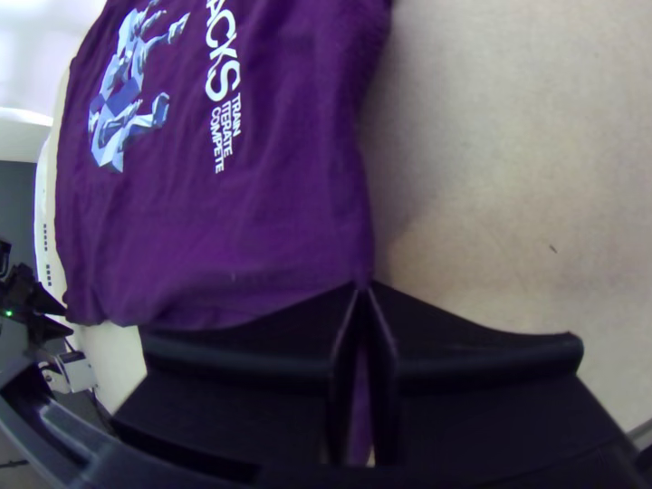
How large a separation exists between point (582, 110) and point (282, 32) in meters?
0.144

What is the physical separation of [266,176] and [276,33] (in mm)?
77

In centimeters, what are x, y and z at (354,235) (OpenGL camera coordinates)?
(1.0, 0.3, -11.3)

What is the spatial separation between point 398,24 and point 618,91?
10.1cm

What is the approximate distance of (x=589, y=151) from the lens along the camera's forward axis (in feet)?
0.263

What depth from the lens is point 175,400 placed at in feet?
0.124

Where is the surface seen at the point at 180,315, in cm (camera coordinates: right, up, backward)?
(-9.3, -4.7, -18.1)

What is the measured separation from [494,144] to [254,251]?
0.366 feet

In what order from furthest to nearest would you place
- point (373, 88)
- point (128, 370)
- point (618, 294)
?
1. point (128, 370)
2. point (373, 88)
3. point (618, 294)

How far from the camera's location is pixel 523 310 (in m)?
0.100

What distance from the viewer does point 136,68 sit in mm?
222

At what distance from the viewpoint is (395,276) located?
12.5cm

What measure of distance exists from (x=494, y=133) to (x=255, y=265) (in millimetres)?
116

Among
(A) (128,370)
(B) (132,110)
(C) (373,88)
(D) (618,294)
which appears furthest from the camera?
(A) (128,370)

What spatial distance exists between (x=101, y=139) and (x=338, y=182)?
0.952ft

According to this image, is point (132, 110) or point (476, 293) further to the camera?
point (132, 110)

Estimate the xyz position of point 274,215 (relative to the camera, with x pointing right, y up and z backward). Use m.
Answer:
(-0.023, 0.013, -0.136)

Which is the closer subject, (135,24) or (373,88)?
(373,88)

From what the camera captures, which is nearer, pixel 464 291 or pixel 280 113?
pixel 464 291

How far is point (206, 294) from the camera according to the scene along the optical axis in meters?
0.162

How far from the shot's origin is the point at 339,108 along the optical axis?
0.109m

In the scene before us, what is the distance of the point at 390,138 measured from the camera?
0.119m

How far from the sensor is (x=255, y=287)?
0.475 ft
